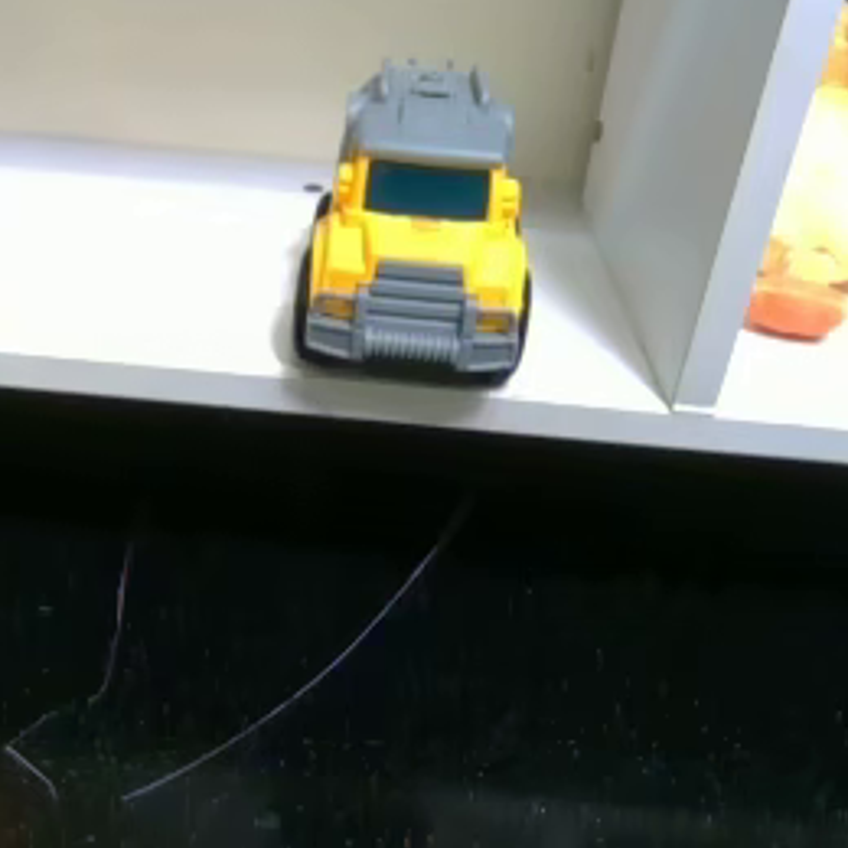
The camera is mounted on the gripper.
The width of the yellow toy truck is 6 cm.
